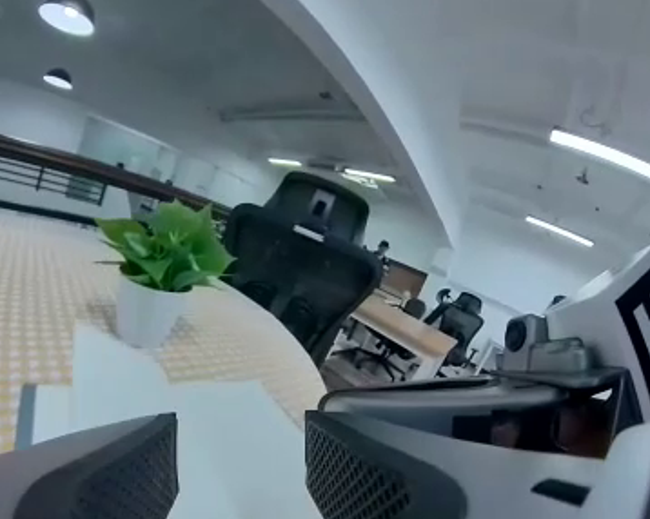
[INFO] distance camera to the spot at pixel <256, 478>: 0.21 meters
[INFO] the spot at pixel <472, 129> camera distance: 3.75 meters
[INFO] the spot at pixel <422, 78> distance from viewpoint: 2.56 meters
